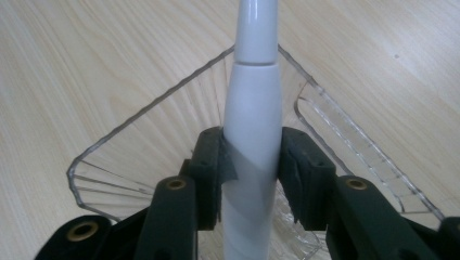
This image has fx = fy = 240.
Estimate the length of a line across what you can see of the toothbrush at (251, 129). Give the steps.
True size ≈ 2.2 cm
Edge pixels: (223, 129), (281, 130)
Size in pixels = √((281 - 223)² + (130 - 129)²) = 58 px
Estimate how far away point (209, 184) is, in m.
0.073
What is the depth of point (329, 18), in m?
0.243
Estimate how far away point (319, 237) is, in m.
0.171
